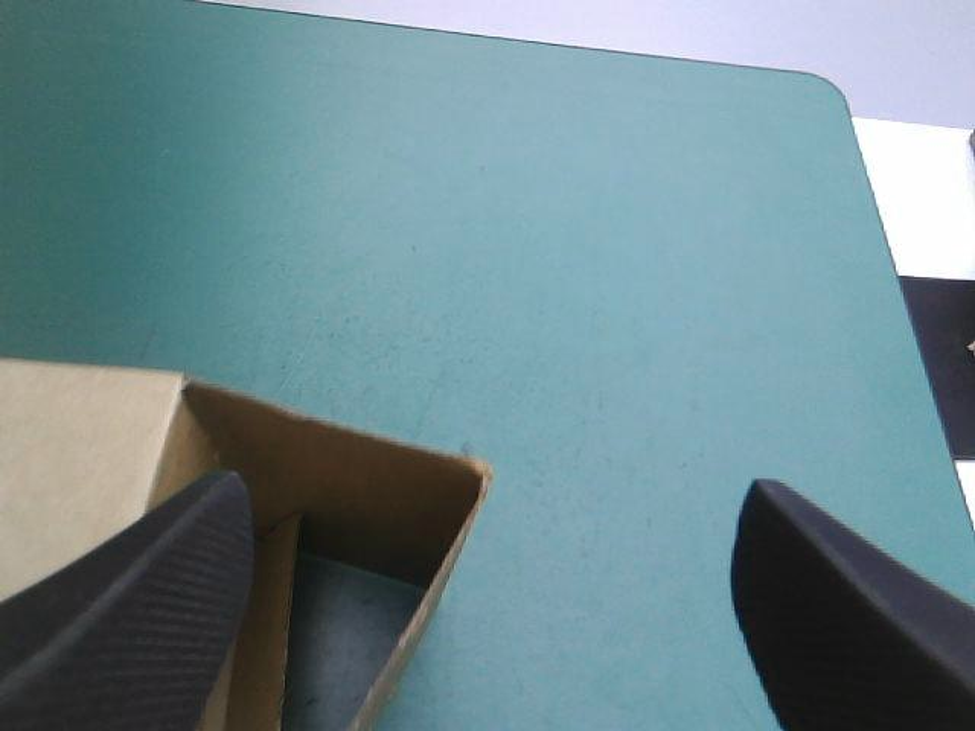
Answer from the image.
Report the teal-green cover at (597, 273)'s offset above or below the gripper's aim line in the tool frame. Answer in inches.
down 2.9 in
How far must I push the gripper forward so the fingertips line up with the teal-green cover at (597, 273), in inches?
15.5 in
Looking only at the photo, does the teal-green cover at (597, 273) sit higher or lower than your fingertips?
higher
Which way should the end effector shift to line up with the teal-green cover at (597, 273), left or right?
right
